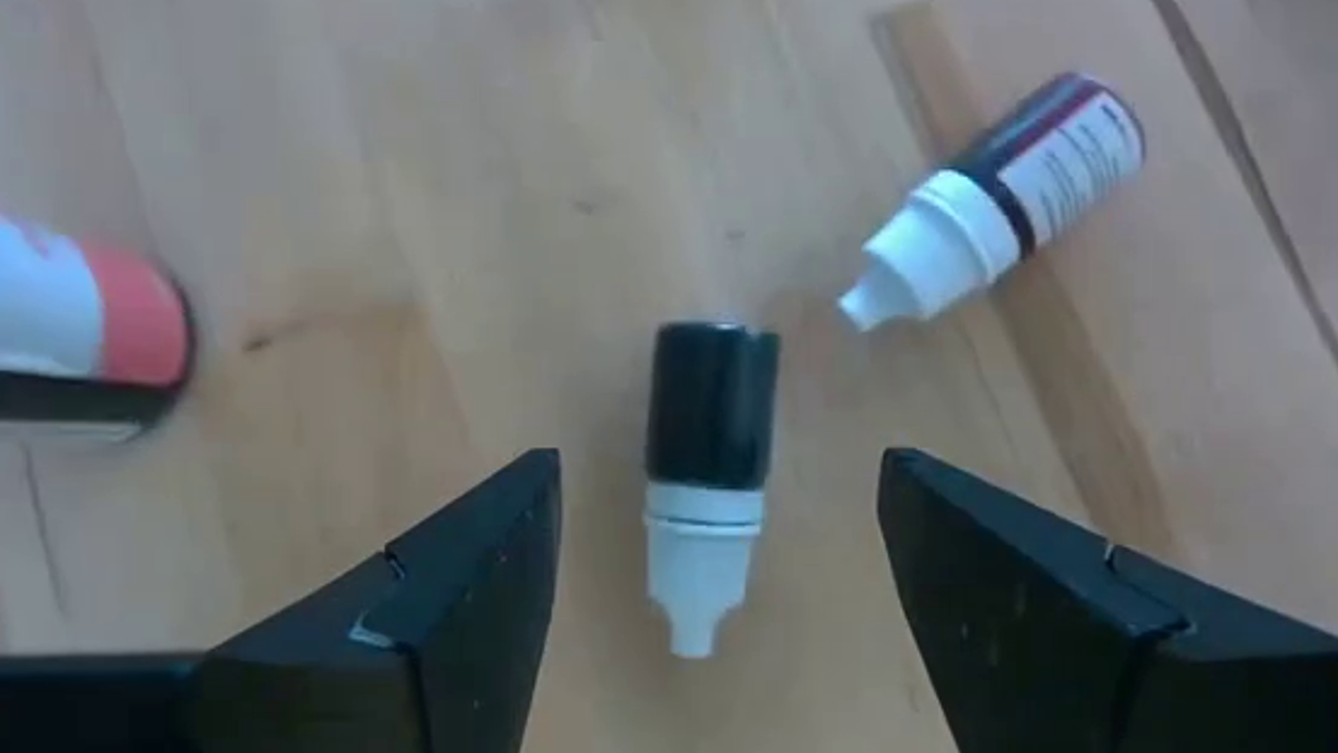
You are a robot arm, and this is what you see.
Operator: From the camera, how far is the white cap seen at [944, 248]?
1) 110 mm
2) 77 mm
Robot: 1
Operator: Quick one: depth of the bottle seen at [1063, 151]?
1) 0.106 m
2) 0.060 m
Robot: 1
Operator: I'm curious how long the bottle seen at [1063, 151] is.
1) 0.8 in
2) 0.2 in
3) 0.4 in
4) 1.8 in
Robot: 4
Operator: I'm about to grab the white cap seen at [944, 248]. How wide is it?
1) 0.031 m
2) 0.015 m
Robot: 2
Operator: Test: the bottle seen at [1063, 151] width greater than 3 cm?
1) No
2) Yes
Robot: 1
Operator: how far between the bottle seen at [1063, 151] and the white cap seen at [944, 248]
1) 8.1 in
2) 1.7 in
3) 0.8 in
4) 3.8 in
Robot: 3
